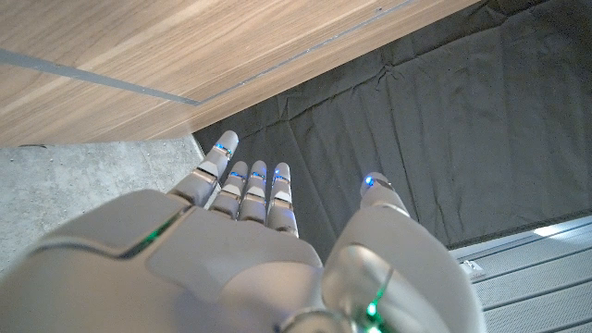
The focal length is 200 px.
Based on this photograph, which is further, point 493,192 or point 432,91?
point 493,192

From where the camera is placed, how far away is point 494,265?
155.7 centimetres

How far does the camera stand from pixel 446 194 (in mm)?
871

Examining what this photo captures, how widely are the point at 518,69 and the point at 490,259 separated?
59.39 inches

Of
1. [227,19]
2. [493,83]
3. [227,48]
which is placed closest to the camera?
[227,19]

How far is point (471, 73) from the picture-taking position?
0.75 m

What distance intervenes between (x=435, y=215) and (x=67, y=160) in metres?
1.19

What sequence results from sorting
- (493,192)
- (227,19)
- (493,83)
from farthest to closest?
(493,192) → (493,83) → (227,19)

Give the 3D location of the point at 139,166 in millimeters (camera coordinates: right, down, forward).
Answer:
(-411, -13, 551)

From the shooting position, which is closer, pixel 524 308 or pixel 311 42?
pixel 311 42

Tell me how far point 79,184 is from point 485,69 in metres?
1.23

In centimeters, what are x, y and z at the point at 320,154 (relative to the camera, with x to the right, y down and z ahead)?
(11.9, -6.4, 85.6)

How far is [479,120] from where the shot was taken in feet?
2.59

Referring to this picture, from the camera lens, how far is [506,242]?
5.362 ft

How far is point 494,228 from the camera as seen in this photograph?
871 mm

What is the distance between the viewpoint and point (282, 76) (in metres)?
0.54

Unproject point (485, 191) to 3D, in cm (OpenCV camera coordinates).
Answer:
(79.9, 7.9, 84.7)

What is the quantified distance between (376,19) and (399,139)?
501 millimetres

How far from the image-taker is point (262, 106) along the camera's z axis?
803 mm

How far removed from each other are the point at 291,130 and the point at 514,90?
832mm

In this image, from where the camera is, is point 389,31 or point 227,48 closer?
point 227,48

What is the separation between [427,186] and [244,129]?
801 mm

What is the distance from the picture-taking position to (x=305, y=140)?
838mm
